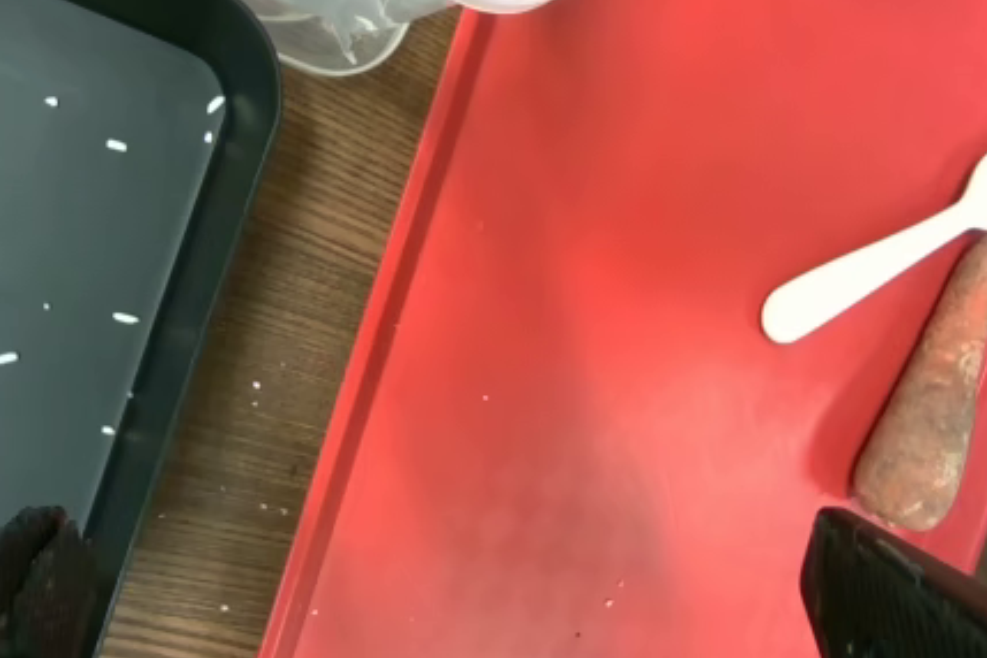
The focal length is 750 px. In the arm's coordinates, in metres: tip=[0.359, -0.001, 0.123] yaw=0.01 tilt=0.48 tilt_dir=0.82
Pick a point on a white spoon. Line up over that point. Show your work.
White spoon: pixel (909, 245)
Where the gripper would land: (289, 345)
Offset right in the picture ≈ 0.238 m
Offset up in the picture ≈ 0.028 m
Picture right, in the arm's axes = (cos(yaw), sin(yaw)) = (cos(0.01), sin(0.01)) = (1.000, 0.010)
Picture up, in the arm's axes = (-sin(yaw), cos(yaw)) = (-0.010, 1.000)
Move = offset right × picture right + offset up × picture up = 0.238 × (1.000, 0.010) + 0.028 × (-0.010, 1.000) = (0.238, 0.030) m
Goal = tip + move = (0.359, -0.001) + (0.238, 0.030) = (0.597, 0.029) m
Distance to move = √(0.238² + 0.030²) = 0.240 m
Already lined up (within 0.02 m)? 0.240 ≥ 0.02, so no
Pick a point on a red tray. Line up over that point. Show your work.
Red tray: pixel (633, 327)
Where the gripper would land: (289, 345)
Offset right in the picture ≈ 0.118 m
Offset up in the picture ≈ 0.000 m
Picture right, in the arm's axes = (cos(yaw), sin(yaw)) = (cos(0.01), sin(0.01)) = (1.000, 0.010)
Picture up, in the arm's axes = (-sin(yaw), cos(yaw)) = (-0.010, 1.000)
Move = offset right × picture right + offset up × picture up = 0.118 × (1.000, 0.010) + 0.000 × (-0.010, 1.000) = (0.118, 0.001) m
Goal = tip + move = (0.359, -0.001) + (0.118, 0.001) = (0.477, 0.000) m
Distance to move = √(0.118² + 0.001²) = 0.118 m
Already lined up (within 0.02 m)? 0.118 ≥ 0.02, so no
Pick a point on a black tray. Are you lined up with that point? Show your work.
Black tray: pixel (171, 327)
Where the gripper would land: (289, 345)
Offset right in the picture ≈ -0.033 m
Offset up in the picture ≈ 0.008 m
Picture right, in the arm's axes = (cos(yaw), sin(yaw)) = (cos(0.01), sin(0.01)) = (1.000, 0.010)
Picture up, in the arm's axes = (-sin(yaw), cos(yaw)) = (-0.010, 1.000)
Move = offset right × picture right + offset up × picture up = -0.033 × (1.000, 0.010) + 0.008 × (-0.010, 1.000) = (-0.033, 0.008) m
Goal = tip + move = (0.359, -0.001) + (-0.033, 0.008) = (0.326, 0.007) m
Distance to move = √((-0.033)² + 0.008²) = 0.034 m
Lined up (within 0.02 m)? 0.034 ≥ 0.02, so no
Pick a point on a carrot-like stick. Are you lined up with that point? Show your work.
Carrot-like stick: pixel (926, 394)
Where the gripper would land: (289, 345)
Offset right in the picture ≈ 0.247 m
Offset up in the picture ≈ -0.031 m
Picture right, in the arm's axes = (cos(yaw), sin(yaw)) = (cos(0.01), sin(0.01)) = (1.000, 0.010)
Picture up, in the arm's axes = (-sin(yaw), cos(yaw)) = (-0.010, 1.000)
Move = offset right × picture right + offset up × picture up = 0.247 × (1.000, 0.010) + (-0.031) × (-0.010, 1.000) = (0.247, -0.029) m
Goal = tip + move = (0.359, -0.001) + (0.247, -0.029) = (0.606, -0.030) m
Distance to move = √(0.247² + (-0.029)²) = 0.249 m
Lined up (within 0.02 m)? 0.249 ≥ 0.02, so no
